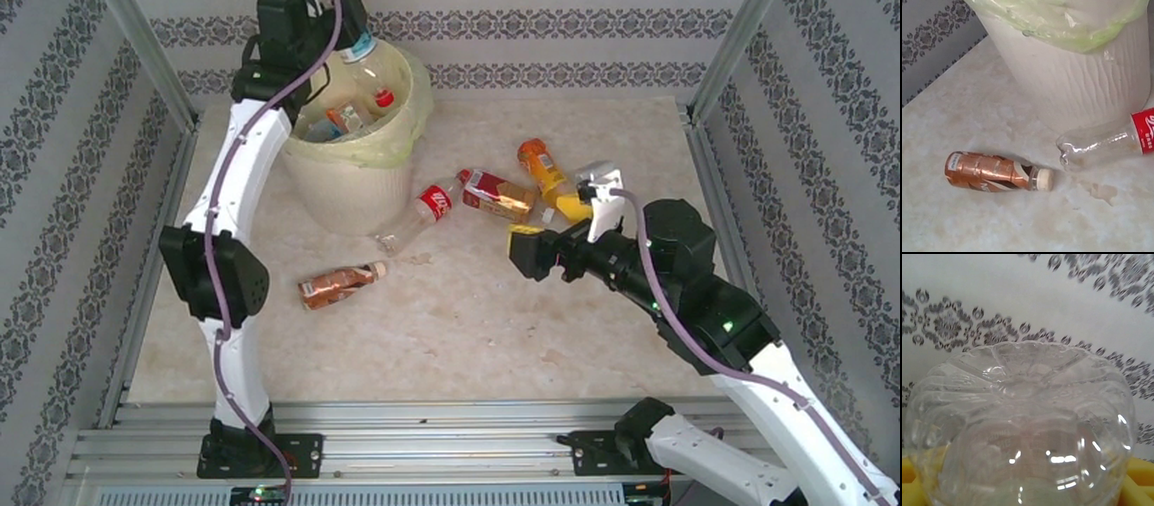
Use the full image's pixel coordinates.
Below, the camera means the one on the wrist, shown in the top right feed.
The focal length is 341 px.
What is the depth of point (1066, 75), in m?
0.45
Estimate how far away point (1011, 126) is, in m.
0.63
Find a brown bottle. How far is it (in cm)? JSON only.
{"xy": [991, 171], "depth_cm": 50.1}
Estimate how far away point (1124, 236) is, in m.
0.43
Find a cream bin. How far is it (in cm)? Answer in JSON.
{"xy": [1073, 71], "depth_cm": 44.6}
